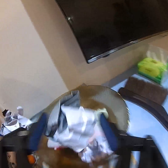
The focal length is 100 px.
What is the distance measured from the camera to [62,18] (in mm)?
258

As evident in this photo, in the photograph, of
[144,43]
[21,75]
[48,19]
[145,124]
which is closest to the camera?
[145,124]

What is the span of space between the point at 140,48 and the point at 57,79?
449 millimetres

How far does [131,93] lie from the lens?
0.296 meters

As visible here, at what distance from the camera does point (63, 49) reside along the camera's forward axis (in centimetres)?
30.8

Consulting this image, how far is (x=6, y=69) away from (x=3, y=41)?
0.343 ft

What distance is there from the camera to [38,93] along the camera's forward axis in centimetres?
34.0

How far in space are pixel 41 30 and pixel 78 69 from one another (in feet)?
0.643

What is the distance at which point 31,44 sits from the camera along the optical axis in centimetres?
25.9

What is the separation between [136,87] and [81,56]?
0.231 metres

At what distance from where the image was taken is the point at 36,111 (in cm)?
36.9

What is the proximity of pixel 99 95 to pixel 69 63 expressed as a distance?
154mm

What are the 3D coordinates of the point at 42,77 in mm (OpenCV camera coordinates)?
(-149, -25, 319)

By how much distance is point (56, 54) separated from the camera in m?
0.306

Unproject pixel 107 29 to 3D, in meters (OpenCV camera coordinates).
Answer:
(0.068, -0.147, 0.223)

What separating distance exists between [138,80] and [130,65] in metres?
0.143

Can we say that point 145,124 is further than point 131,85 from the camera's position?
No

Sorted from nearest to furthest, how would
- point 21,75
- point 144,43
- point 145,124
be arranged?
1. point 145,124
2. point 21,75
3. point 144,43

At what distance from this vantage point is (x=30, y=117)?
36.9 centimetres

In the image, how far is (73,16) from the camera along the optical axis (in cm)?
18.6

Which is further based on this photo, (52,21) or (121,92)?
(121,92)

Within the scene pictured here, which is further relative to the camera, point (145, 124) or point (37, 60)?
point (37, 60)

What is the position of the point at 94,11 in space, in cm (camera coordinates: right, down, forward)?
(3.4, -18.8, 19.2)
